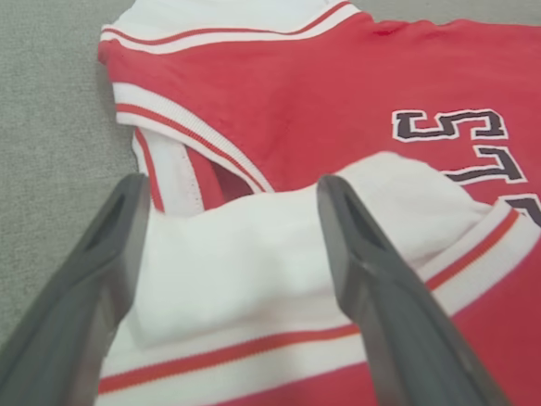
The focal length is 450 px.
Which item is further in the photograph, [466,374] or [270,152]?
[270,152]

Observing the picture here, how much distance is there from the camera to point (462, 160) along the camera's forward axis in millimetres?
225

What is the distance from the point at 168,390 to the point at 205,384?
0.40 inches

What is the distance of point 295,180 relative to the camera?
0.189m

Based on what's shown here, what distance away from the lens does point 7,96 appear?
7.38 inches

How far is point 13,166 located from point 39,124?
2.6 cm

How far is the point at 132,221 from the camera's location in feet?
0.295

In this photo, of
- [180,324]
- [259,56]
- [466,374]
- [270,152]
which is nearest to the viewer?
[466,374]

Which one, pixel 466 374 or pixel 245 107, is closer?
pixel 466 374

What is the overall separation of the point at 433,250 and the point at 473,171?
0.074 m

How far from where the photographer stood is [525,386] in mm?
147

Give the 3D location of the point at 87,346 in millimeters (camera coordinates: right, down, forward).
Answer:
(-29, 23, 69)

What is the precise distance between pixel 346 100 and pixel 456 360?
187 mm

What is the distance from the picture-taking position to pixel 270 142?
7.86 inches

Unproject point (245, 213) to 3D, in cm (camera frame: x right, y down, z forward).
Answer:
(-0.8, 0.3, 14.9)

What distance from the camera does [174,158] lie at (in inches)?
6.74

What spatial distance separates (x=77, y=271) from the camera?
7.7cm

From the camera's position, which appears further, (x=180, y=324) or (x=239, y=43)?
(x=239, y=43)

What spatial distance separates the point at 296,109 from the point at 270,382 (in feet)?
0.448

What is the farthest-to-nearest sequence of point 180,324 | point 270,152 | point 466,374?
point 270,152
point 180,324
point 466,374

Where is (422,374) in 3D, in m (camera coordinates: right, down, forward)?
(0.022, 0.025, 0.069)

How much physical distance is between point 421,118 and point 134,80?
149mm

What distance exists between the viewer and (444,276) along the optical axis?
0.541 ft
